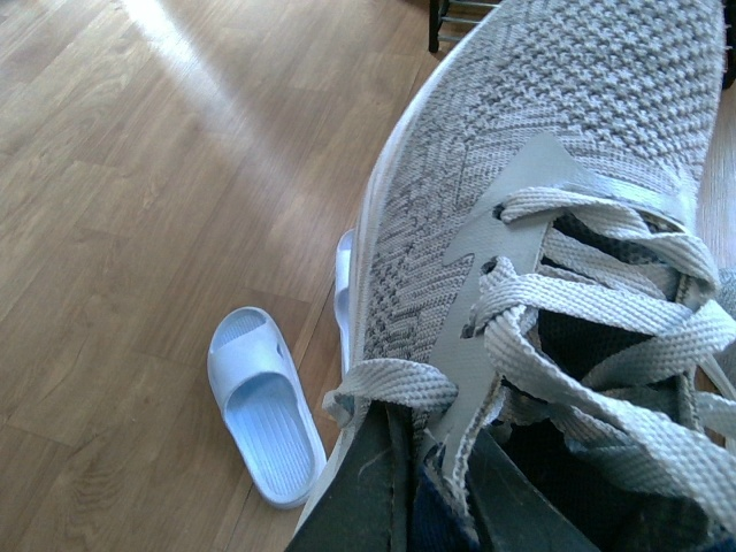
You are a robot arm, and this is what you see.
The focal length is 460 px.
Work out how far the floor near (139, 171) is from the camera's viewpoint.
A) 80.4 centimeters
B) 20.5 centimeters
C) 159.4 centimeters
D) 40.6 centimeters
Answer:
A
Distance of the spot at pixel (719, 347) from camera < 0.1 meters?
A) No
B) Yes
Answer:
B
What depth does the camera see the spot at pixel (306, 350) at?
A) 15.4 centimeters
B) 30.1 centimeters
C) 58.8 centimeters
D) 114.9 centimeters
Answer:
C
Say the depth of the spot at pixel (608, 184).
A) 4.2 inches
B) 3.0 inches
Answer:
A
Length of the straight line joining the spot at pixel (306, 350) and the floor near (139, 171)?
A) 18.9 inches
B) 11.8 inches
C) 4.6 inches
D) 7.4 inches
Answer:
A
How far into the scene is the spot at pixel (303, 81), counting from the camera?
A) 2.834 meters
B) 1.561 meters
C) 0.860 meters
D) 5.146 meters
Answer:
C
